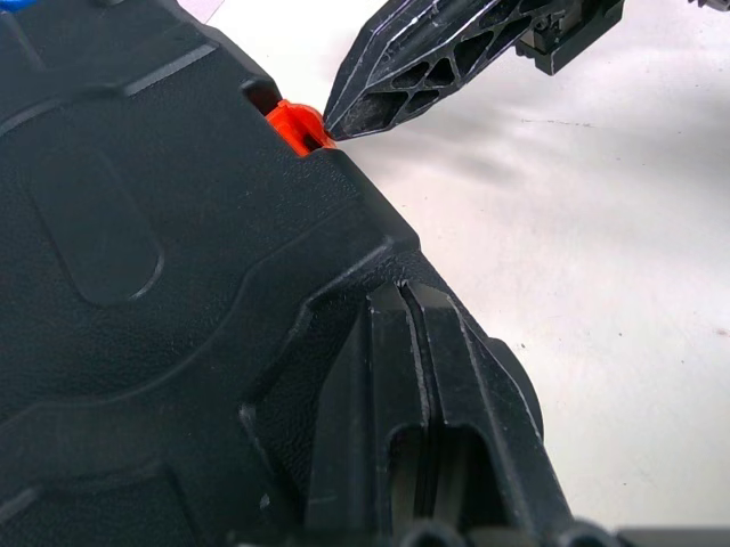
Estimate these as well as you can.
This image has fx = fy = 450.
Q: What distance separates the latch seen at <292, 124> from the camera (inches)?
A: 5.3 in
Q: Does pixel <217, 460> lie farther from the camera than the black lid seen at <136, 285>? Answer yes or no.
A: no
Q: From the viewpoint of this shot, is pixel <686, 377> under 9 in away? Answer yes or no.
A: yes
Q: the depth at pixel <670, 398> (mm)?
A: 138 mm
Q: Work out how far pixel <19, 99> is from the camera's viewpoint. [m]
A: 0.140 m
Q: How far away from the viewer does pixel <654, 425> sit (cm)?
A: 13.4 cm
